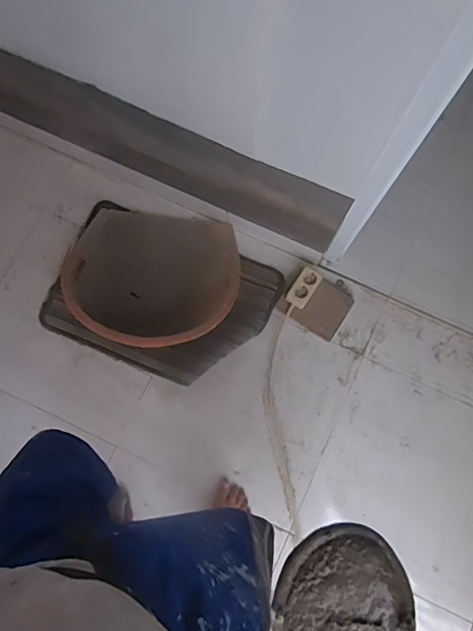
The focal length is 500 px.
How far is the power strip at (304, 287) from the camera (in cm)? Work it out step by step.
Edge pixels: (315, 270), (292, 306)
Real size ≈ 11.7 cm
Size in pixels = √((315 − 292)² + (306 − 270)²) = 43 px
Distance from the camera = focal length × real size / size in pixels = 500 × 11.7 / 43 = 136.0 cm
